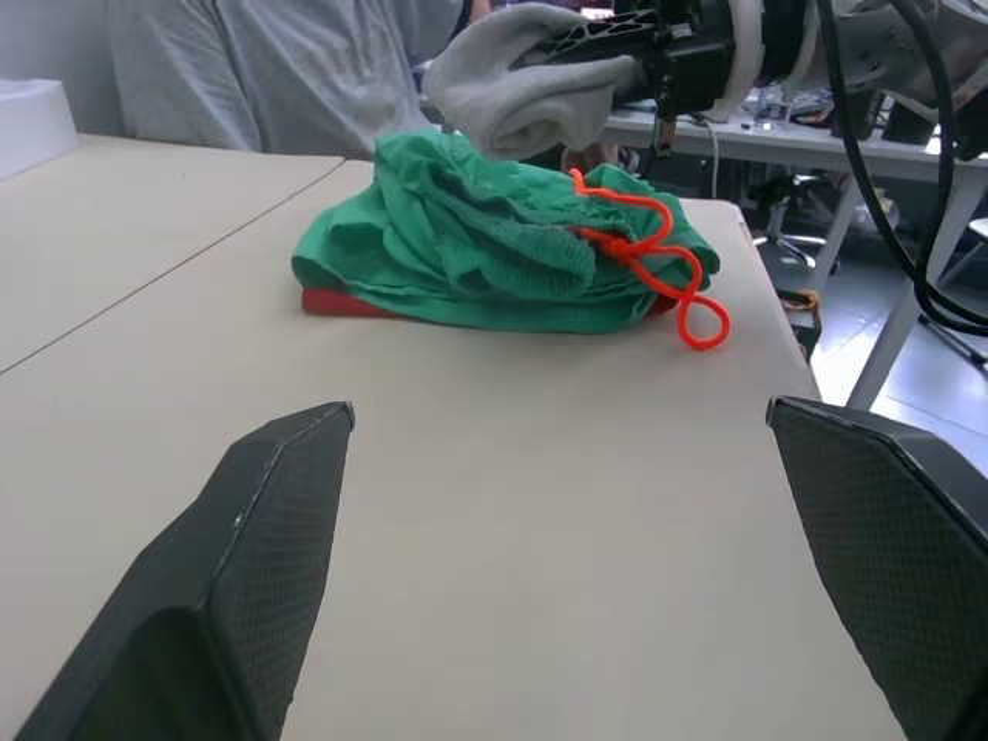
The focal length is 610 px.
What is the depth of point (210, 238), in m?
0.468
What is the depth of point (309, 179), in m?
0.654
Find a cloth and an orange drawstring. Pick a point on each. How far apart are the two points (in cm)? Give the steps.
Cloth: pixel (457, 238), depth ≈ 35.3 cm
Orange drawstring: pixel (625, 250), depth ≈ 35.0 cm
Gap in the image plane ≈ 9.7 cm
Depth gap = 35.3 - 35.0 = 0.3 cm
Total distance = √(gap in the image plane² + depth gap²) = √(9.7² + 0.3²) = 9.7 cm
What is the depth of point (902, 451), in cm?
7.0
